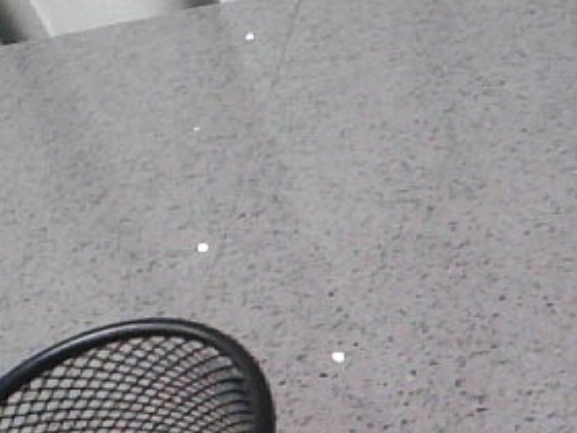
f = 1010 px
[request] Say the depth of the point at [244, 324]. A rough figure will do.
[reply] Roughly 40 centimetres.
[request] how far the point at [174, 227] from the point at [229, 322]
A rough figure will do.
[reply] Roughly 8 centimetres.
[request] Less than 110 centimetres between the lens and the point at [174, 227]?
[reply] Yes.
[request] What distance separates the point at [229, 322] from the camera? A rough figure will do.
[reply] Roughly 41 centimetres.
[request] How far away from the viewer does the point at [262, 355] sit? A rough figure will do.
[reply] Roughly 39 centimetres.
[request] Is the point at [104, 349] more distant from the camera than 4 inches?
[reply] Yes.
